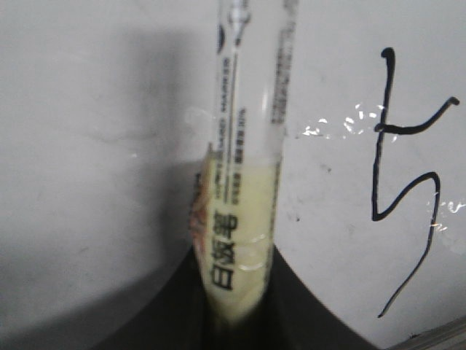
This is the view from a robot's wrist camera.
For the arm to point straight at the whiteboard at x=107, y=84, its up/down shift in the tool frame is 56mm up.
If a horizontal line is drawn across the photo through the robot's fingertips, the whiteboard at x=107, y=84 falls above it.
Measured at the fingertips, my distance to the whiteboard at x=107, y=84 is 67mm.
